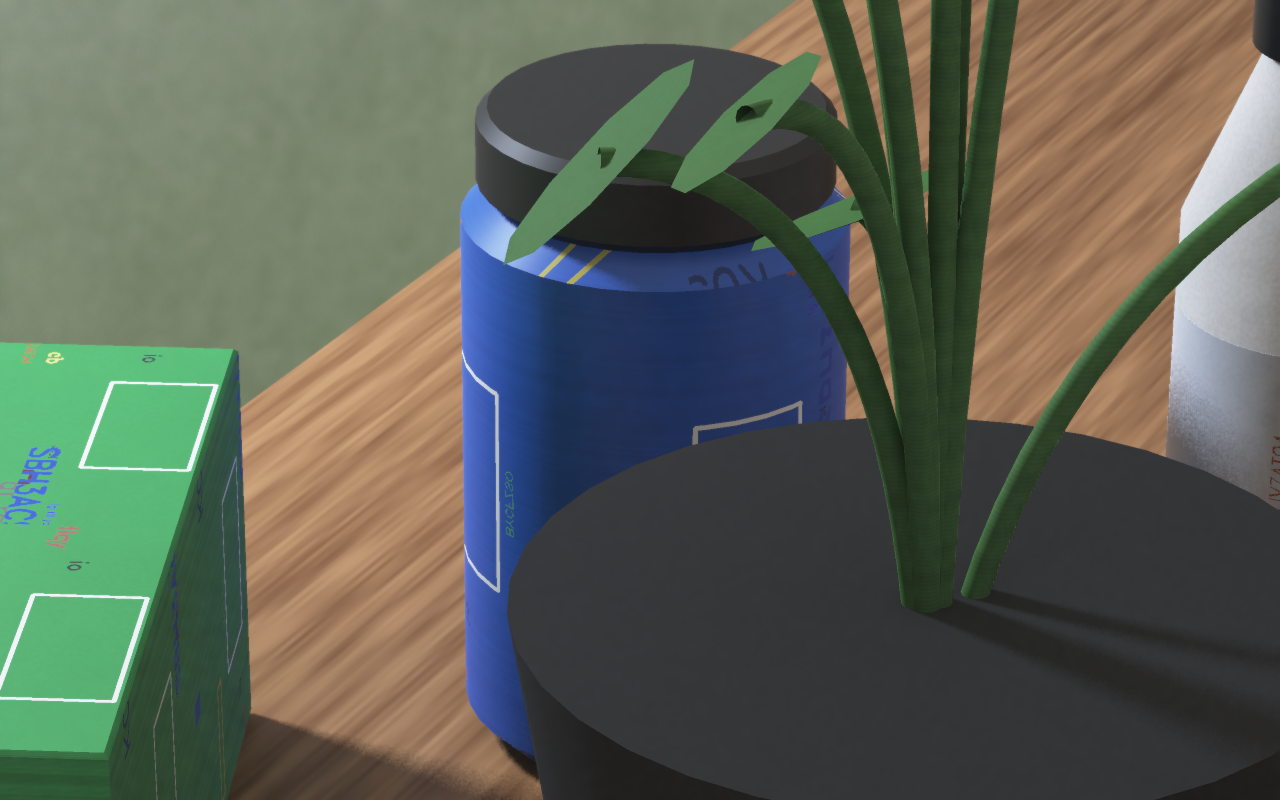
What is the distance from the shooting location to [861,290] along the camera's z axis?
3.267 ft

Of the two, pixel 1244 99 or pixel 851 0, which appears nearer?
pixel 1244 99

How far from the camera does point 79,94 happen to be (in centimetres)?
128.4

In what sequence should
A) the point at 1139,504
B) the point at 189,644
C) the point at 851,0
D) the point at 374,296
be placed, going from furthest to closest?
1. the point at 374,296
2. the point at 851,0
3. the point at 189,644
4. the point at 1139,504

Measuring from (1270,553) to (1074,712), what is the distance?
2.23 inches

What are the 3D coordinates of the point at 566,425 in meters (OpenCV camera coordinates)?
(-0.012, 0.004, 0.766)

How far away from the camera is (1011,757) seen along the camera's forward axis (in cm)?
59.6

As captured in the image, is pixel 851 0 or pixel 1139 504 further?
pixel 851 0

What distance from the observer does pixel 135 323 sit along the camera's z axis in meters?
1.337

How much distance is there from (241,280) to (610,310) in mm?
646

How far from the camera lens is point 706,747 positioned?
23.53 inches

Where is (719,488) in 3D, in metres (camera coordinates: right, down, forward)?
(0.012, 0.013, 0.667)

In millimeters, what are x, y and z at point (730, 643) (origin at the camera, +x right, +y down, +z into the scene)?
(12, 34, 624)

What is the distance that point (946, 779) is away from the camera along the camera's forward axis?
0.590 metres

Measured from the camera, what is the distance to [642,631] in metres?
0.627

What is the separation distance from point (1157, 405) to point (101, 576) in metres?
0.301

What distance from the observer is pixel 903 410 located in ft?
2.021

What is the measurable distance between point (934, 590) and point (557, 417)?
0.149 metres

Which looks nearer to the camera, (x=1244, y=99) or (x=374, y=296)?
(x=1244, y=99)

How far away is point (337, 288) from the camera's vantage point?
1.446 m

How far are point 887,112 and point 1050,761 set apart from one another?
0.288ft

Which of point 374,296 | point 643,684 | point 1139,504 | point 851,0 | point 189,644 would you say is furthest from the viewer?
point 374,296

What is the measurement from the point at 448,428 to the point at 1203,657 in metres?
0.333
